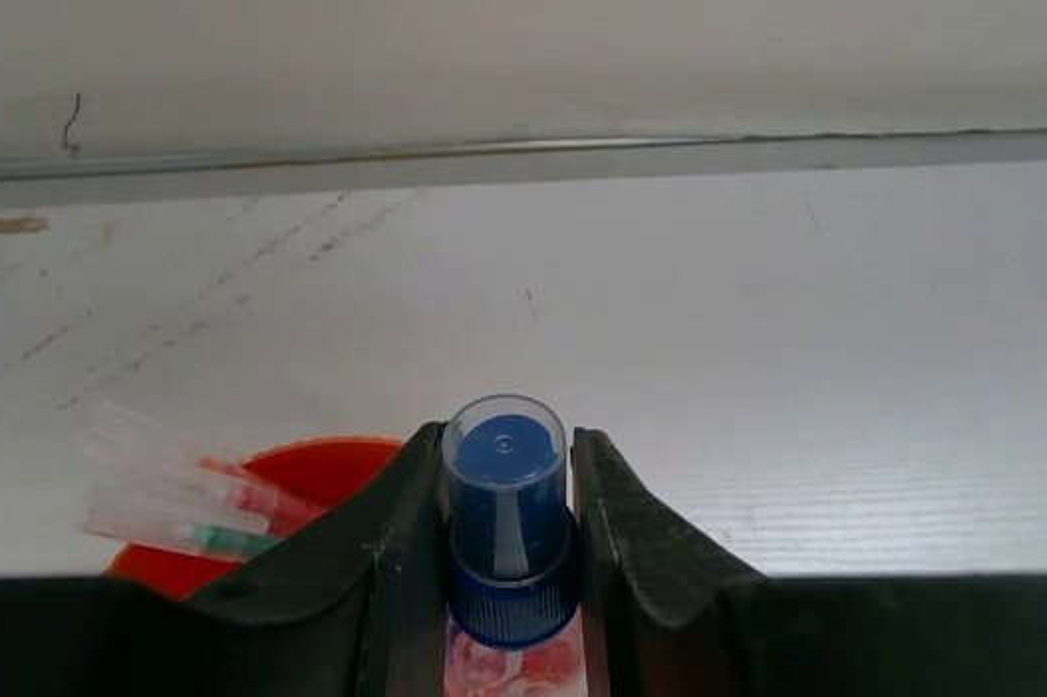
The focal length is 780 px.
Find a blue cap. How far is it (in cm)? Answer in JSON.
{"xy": [511, 527], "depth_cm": 11.4}
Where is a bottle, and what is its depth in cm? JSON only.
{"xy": [515, 686], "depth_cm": 13.7}
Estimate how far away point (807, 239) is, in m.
0.38
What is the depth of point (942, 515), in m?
0.33
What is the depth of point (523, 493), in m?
0.11
